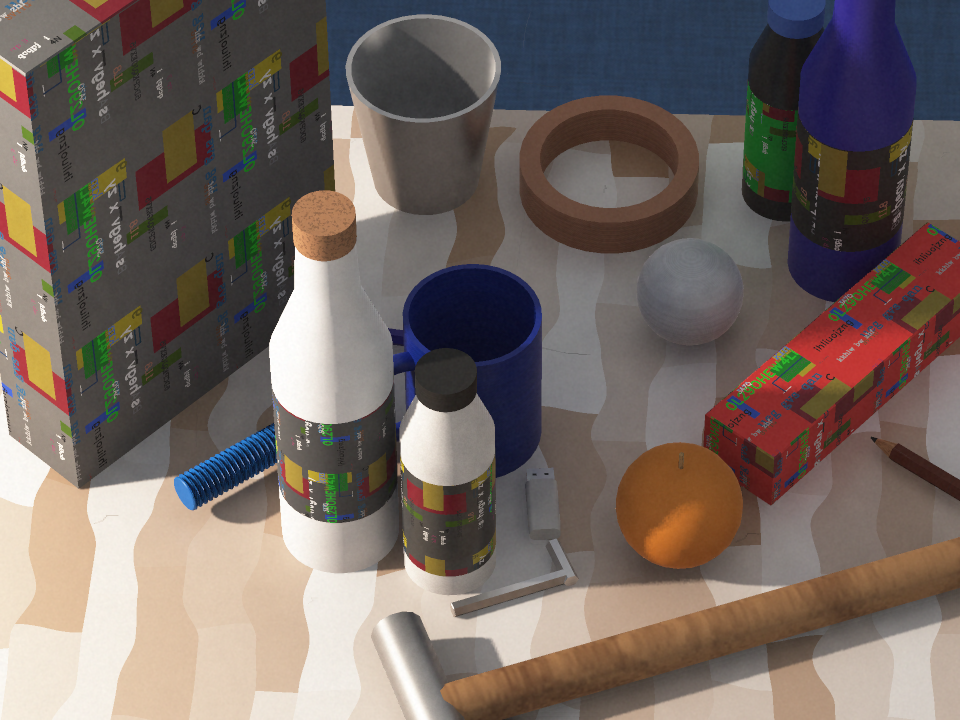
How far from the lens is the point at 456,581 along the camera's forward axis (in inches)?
79.25

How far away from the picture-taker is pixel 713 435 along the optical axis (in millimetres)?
2057

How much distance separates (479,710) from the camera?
1948 millimetres

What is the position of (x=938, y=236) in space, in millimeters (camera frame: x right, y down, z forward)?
(244, -66, 2133)

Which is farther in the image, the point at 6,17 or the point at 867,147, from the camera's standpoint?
the point at 867,147

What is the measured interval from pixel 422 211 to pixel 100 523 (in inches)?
10.71

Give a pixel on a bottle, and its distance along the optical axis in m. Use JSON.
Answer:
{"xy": [776, 104], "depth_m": 2.130}

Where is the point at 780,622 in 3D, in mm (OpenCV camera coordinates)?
(148, 130, 1981)

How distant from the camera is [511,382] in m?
2.023

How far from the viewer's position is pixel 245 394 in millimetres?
2112

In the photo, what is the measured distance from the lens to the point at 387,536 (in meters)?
2.029

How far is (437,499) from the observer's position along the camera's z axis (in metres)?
1.966

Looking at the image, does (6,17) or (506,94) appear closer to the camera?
(6,17)

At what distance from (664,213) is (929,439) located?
198 millimetres

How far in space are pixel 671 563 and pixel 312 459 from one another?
0.623 ft

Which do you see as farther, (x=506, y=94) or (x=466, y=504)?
(x=506, y=94)

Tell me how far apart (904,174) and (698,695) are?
313mm

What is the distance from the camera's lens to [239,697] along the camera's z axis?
197.9 centimetres
